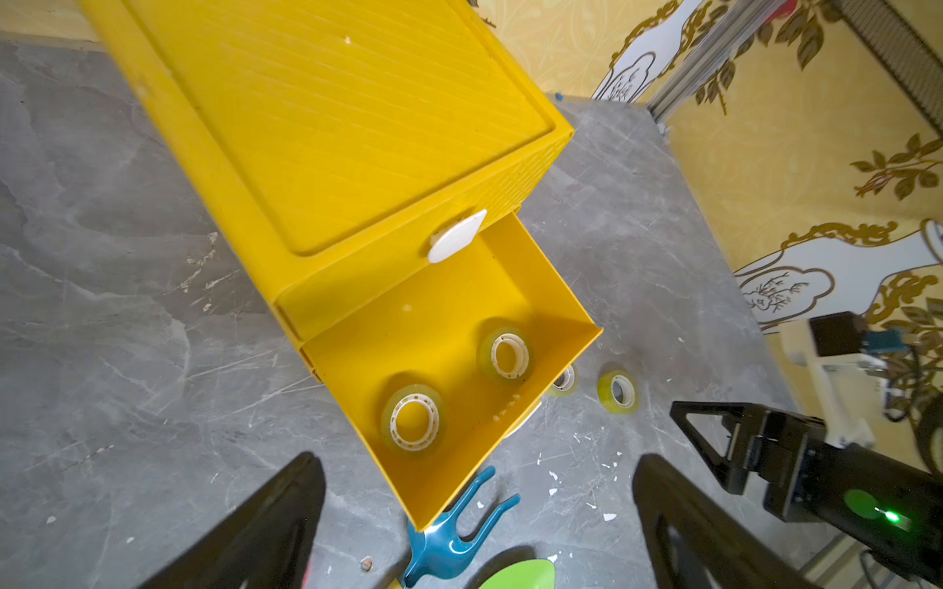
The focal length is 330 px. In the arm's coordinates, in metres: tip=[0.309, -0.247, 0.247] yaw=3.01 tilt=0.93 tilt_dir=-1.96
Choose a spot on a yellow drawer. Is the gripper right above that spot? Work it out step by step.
Yellow drawer: at (351, 121)
Spot straight below the gripper: (401, 454)
Error right in the image ≈ -0.052 m
Error up in the image ≈ 0.137 m
Image right, in the arm's axes = (cos(yaw), sin(yaw)) = (cos(3.01), sin(3.01)) = (-0.991, 0.131)
Image up, in the arm's axes = (-sin(yaw), cos(yaw)) = (-0.131, -0.991)
Move = error right × image right + error up × image up = -0.052 × (-0.991, 0.131) + 0.137 × (-0.131, -0.991) = (0.034, -0.143) m
Goal = tip + move = (0.309, -0.247) + (0.034, -0.143) = (0.343, -0.390) m
Distance to move = √(0.034² + (-0.143)²) = 0.147 m
Lined up (within 0.02 m)? 0.147 ≥ 0.02, so no
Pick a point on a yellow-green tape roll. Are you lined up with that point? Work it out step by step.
Yellow-green tape roll: at (624, 403)
Spot straight below the gripper: (401, 454)
Error right in the image ≈ 0.276 m
Error up in the image ≈ 0.047 m
Image right, in the arm's axes = (cos(yaw), sin(yaw)) = (cos(3.01), sin(3.01)) = (-0.991, 0.131)
Image up, in the arm's axes = (-sin(yaw), cos(yaw)) = (-0.131, -0.991)
Move = error right × image right + error up × image up = 0.276 × (-0.991, 0.131) + 0.047 × (-0.131, -0.991) = (-0.280, -0.010) m
Goal = tip + move = (0.309, -0.247) + (-0.280, -0.010) = (0.029, -0.257) m
Distance to move = √((-0.280)² + (-0.010)²) = 0.280 m
Lined up (within 0.02 m)? 0.280 ≥ 0.02, so no
